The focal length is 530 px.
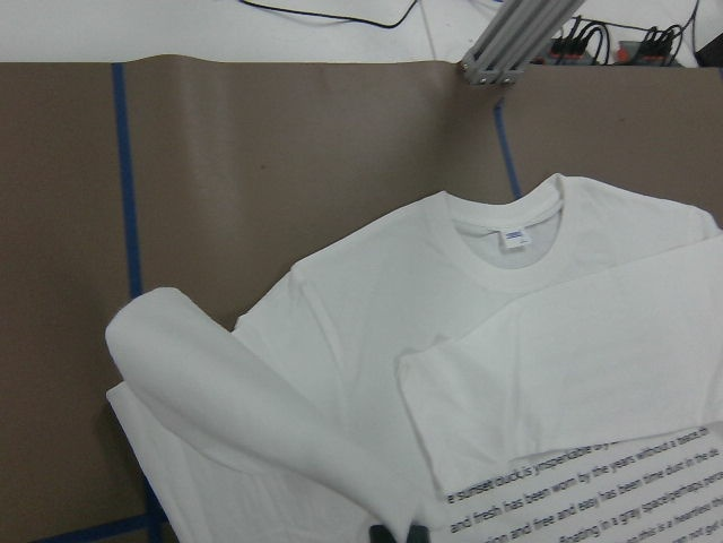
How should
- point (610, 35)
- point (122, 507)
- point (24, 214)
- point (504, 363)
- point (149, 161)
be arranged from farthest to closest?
point (610, 35) > point (504, 363) > point (149, 161) > point (24, 214) > point (122, 507)

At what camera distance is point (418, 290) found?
0.517 metres

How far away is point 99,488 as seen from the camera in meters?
0.394

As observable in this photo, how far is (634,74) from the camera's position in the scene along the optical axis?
69.9cm

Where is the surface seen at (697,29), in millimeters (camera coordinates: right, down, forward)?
(579, -422, 901)

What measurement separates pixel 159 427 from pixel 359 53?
51.3cm

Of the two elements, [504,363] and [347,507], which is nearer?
[347,507]

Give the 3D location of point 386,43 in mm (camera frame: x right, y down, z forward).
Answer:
(33, -309, 703)

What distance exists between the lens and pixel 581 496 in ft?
1.633

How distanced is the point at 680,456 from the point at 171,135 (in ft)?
1.976

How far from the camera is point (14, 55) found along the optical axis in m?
0.548

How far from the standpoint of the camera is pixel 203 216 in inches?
18.79

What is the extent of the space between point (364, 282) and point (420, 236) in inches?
3.15

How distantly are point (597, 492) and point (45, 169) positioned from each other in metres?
0.583

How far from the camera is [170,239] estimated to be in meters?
0.463

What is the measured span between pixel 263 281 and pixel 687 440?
47.1 centimetres

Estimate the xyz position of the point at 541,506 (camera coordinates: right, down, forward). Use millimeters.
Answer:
(165, 213, 483)

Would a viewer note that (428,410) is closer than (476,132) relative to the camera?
Yes

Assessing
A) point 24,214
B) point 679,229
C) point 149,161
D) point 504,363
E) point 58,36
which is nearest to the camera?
point 24,214

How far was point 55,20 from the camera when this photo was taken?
0.575 meters

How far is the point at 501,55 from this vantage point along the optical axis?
1.867 feet

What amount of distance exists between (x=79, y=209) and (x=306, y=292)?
0.206 m

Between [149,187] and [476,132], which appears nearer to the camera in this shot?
[149,187]
